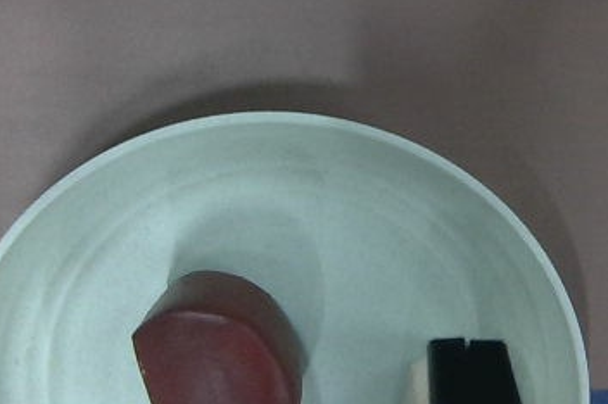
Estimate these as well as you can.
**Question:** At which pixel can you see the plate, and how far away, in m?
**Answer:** column 363, row 187, 0.26 m

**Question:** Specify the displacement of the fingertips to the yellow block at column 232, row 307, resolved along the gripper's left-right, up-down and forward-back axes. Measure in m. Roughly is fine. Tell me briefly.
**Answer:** I can't find the yellow block in this picture.

